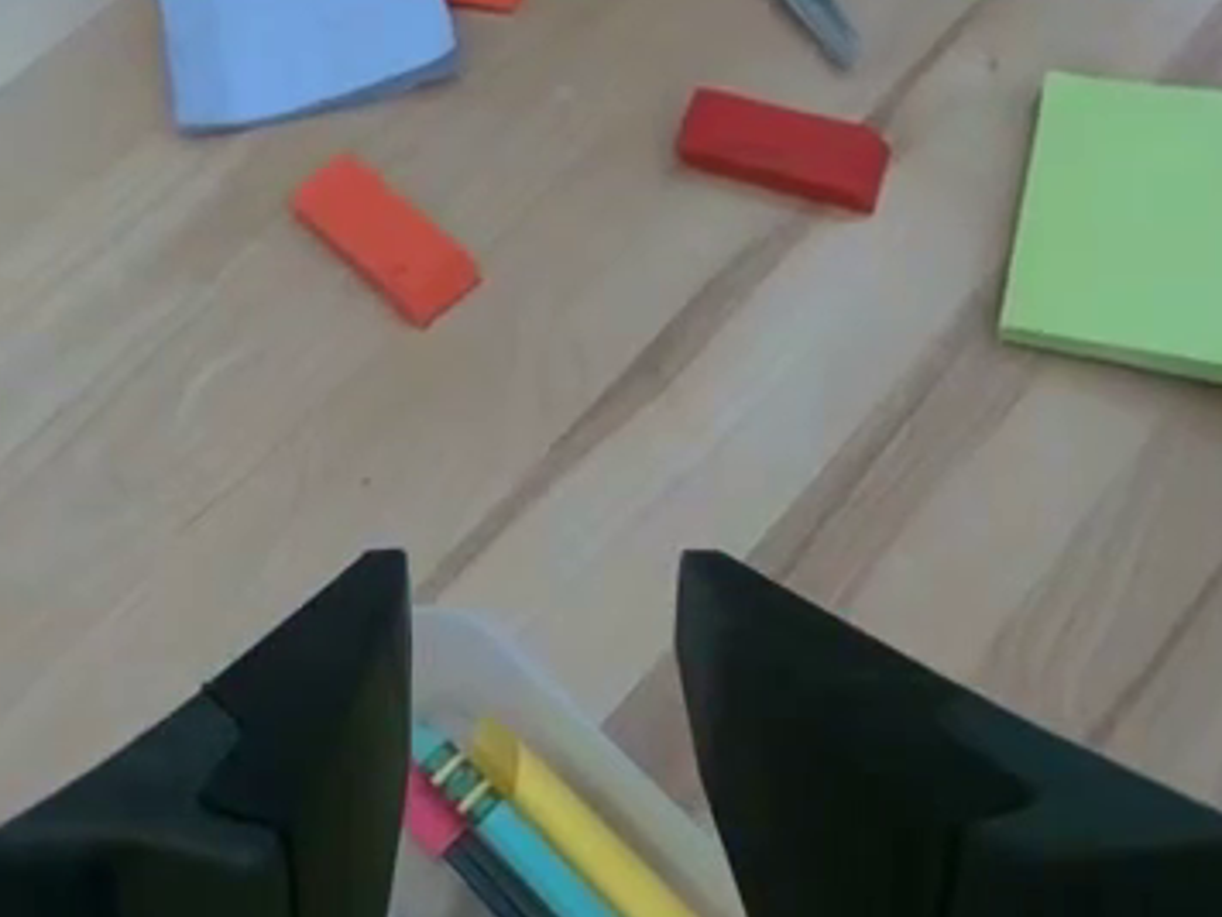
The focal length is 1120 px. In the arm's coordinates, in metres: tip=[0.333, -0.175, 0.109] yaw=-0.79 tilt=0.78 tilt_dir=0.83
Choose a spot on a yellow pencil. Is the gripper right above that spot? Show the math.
Yellow pencil: at (571, 829)
Spot straight below the gripper: (536, 756)
Gap right in the image: about 0.006 m
Gap up in the image: about -0.013 m
Image right, in the arm's axes = (cos(yaw), sin(yaw)) = (cos(-0.79), sin(-0.79)) = (0.704, -0.710)
Image up, in the arm's axes = (-sin(yaw), cos(yaw)) = (0.710, 0.704)
Move = gap right * image right + gap up * image up = 0.006 * (0.704, -0.710) + (-0.013) * (0.710, 0.704) = (-0.005, -0.013) m
Target = tip + move = (0.333, -0.175) + (-0.005, -0.013) = (0.328, -0.188) m
Length of the move = sqrt((-0.005)^2 + (-0.013)^2) = 0.014 m
Lined up (within 0.02 m)? 0.014 < 0.02, so yes
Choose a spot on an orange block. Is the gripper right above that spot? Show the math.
Orange block: at (413, 262)
Spot straight below the gripper: (536, 756)
Gap right in the image: about -0.025 m
Gap up in the image: about 0.114 m
Image right, in the arm's axes = (cos(yaw), sin(yaw)) = (cos(-0.79), sin(-0.79)) = (0.704, -0.710)
Image up, in the arm's axes = (-sin(yaw), cos(yaw)) = (0.710, 0.704)
Move = gap right * image right + gap up * image up = -0.025 * (0.704, -0.710) + 0.114 * (0.710, 0.704) = (0.063, 0.098) m
Target = tip + move = (0.333, -0.175) + (0.063, 0.098) = (0.396, -0.077) m
Length of the move = sqrt(0.063^2 + 0.098^2) = 0.117 m
Lined up (within 0.02 m)? 0.117 >= 0.02, so no
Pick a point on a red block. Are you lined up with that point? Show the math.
Red block: at (808, 156)
Spot straight below the gripper: (536, 756)
Gap right in the image: about 0.071 m
Gap up in the image: about 0.138 m
Image right, in the arm's axes = (cos(yaw), sin(yaw)) = (cos(-0.79), sin(-0.79)) = (0.704, -0.710)
Image up, in the arm's axes = (-sin(yaw), cos(yaw)) = (0.710, 0.704)
Move = gap right * image right + gap up * image up = 0.071 * (0.704, -0.710) + 0.138 * (0.710, 0.704) = (0.148, 0.047) m
Target = tip + move = (0.333, -0.175) + (0.148, 0.047) = (0.481, -0.128) m
Length of the move = sqrt(0.148^2 + 0.047^2) = 0.155 m
Lined up (within 0.02 m)? 0.155 >= 0.02, so no
